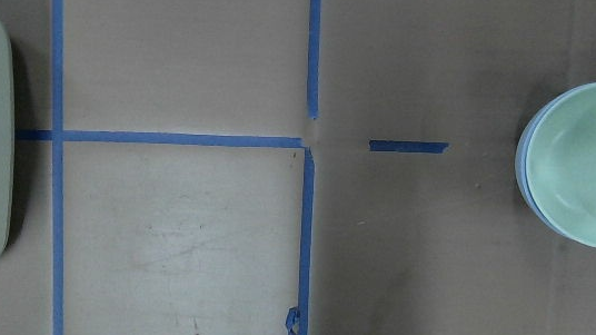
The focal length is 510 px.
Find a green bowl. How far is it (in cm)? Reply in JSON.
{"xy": [584, 153], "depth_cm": 47.3}
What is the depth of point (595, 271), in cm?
49.2
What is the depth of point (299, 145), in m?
0.48
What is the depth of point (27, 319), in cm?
50.5
